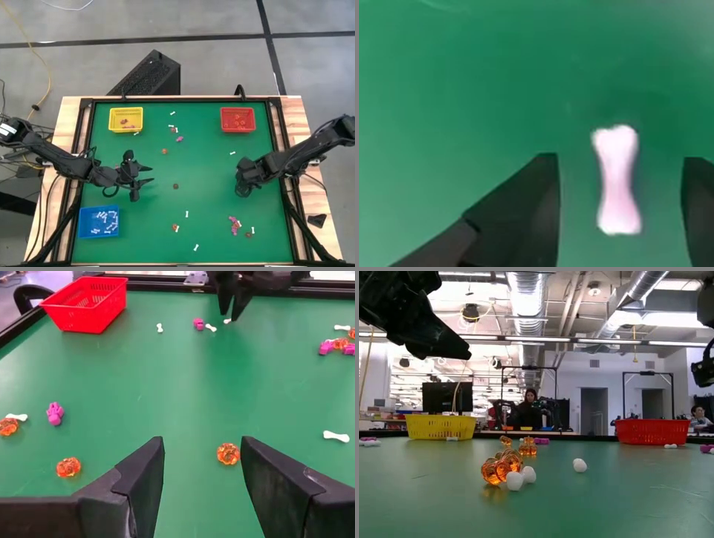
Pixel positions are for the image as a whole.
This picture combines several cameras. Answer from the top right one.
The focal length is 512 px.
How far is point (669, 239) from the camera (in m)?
0.116
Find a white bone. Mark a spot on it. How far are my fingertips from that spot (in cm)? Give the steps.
Where the fingertips would meet: at (627, 175), depth ≈ 10.9 cm
White bone: at (617, 180), depth ≈ 11.3 cm
Forward = object depth − fingertip depth = 11.3 − 10.9 = 0.4 cm
Right of the fingertips ≈ -0.2 cm
Down from the fingertips ≈ 0.2 cm
Distance = √(forward² + right² + down²) = √(0.4² + (-0.2)² + 0.2²) = 0.5 cm
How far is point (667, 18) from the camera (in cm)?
10.6
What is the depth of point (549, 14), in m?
0.106
